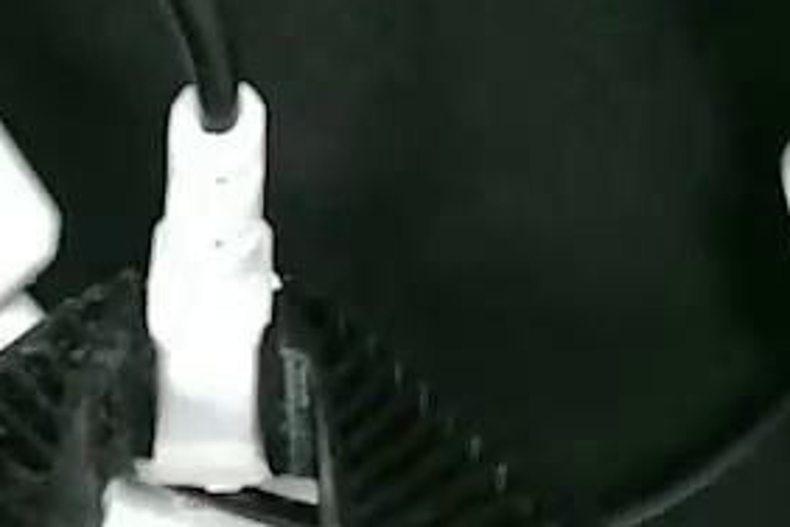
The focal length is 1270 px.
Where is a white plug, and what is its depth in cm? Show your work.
Location: (208, 309)
Opposite edges: (150, 286), (273, 290)
Size in pixels = sqrt((273 - 150)**2 + (290 - 286)**2) = 123 px
Real size ~ 1.3 cm
Distance = focal length * real size / size in pixels = 1270 * 1.3 / 123 = 13.4 cm
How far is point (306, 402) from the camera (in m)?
0.12
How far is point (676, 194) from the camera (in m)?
0.16
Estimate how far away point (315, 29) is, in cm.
14.9
